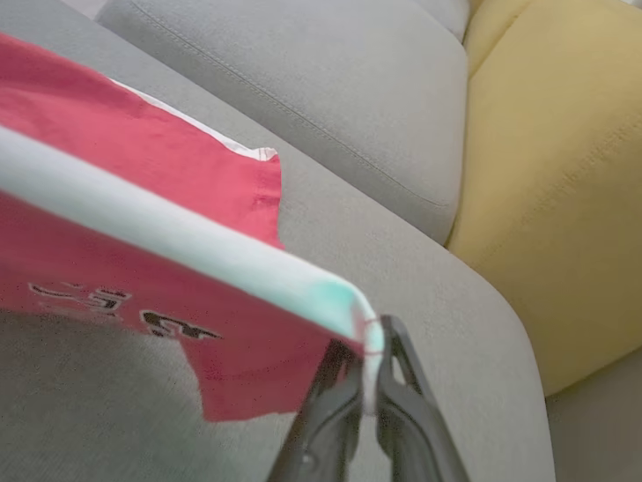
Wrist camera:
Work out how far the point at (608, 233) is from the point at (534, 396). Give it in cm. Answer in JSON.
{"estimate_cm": 25.6}
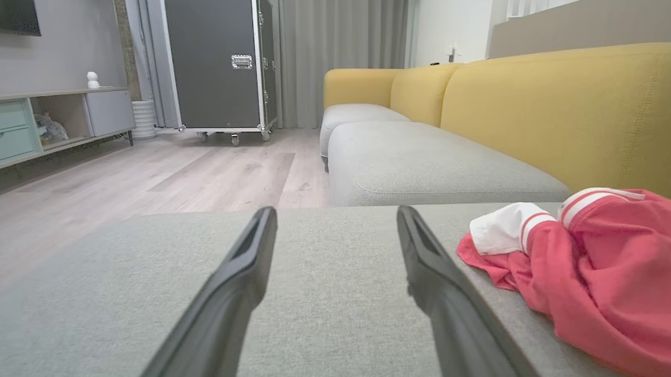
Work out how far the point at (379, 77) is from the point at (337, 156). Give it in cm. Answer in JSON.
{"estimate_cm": 189.5}
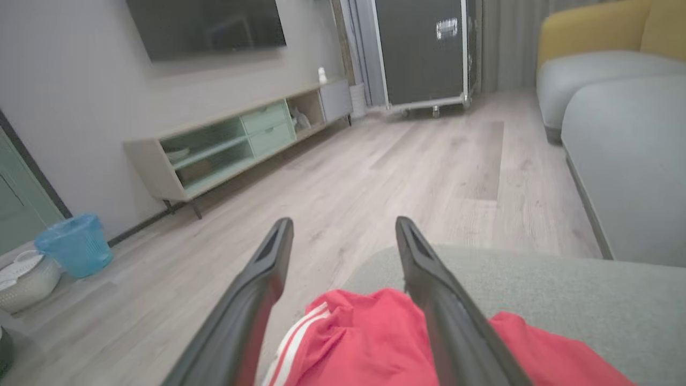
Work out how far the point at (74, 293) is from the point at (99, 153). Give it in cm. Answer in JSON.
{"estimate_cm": 75.9}
